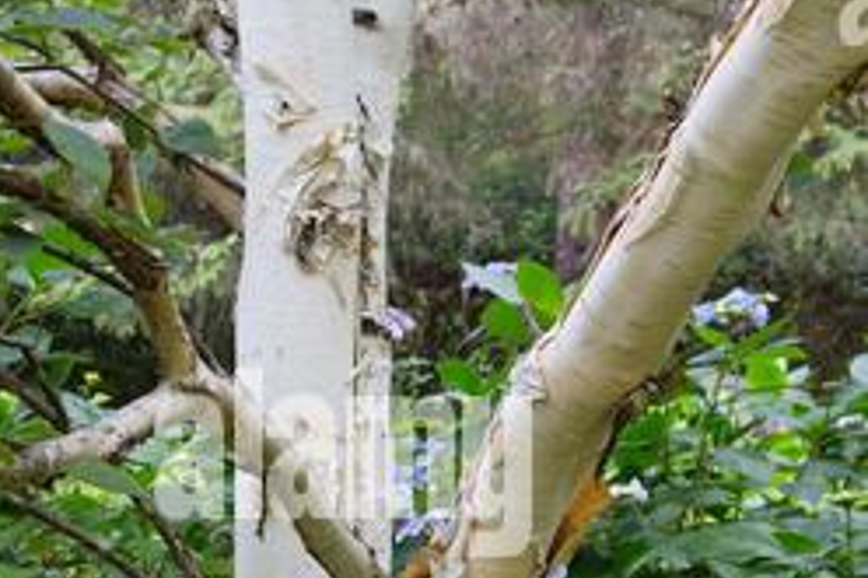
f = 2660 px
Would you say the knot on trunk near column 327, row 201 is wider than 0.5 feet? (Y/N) N
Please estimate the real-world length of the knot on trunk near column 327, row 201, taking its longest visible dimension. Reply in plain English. Somewhere around 0.5 feet.
